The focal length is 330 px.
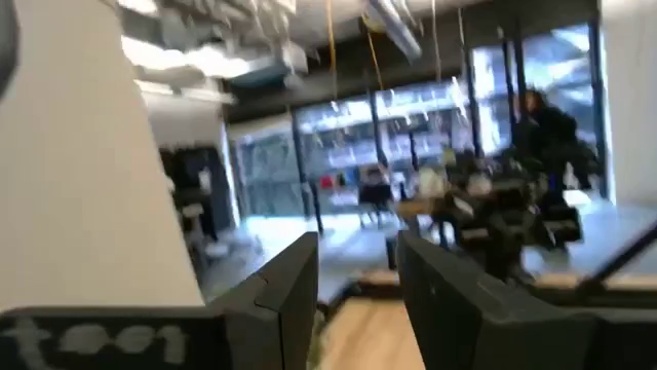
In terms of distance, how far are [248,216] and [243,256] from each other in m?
1.058

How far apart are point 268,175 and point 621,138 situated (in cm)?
433.7

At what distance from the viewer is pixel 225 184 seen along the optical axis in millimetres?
4768

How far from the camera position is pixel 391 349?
62.9cm

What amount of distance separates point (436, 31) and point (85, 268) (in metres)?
4.569

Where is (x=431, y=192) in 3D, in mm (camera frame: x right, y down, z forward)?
(651, 27, 2150)

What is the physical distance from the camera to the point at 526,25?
3.729 m

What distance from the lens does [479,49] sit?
12.856 ft

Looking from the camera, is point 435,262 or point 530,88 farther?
point 530,88

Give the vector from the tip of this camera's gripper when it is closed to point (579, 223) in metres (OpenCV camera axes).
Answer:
(0.402, 0.039, 0.436)

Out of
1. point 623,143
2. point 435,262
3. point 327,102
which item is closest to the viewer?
point 435,262

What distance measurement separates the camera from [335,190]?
14.897ft

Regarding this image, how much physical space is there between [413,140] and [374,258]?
5.619 ft

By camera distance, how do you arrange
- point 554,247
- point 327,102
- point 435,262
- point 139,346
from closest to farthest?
point 139,346 → point 435,262 → point 554,247 → point 327,102

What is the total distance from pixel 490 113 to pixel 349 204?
2046 mm

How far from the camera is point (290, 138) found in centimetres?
487.7

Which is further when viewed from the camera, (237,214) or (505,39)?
(237,214)

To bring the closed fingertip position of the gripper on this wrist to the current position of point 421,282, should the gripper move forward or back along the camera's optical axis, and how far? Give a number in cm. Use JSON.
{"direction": "back", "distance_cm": 2.3}

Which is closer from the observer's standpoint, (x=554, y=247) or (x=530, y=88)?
(x=554, y=247)

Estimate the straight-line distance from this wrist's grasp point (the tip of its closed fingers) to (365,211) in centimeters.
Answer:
413.1

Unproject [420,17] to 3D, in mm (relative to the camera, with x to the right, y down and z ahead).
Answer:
(1105, -2105, 4082)

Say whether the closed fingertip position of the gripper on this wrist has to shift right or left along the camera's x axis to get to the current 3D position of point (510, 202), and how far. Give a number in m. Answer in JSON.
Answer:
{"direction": "right", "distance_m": 0.316}

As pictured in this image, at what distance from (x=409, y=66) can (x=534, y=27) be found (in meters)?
1.418

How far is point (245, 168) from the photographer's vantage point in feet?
16.885

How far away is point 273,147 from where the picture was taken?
498.0cm

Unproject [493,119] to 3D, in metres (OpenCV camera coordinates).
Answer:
(1.923, -0.814, 3.919)

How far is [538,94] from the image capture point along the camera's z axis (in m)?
3.634
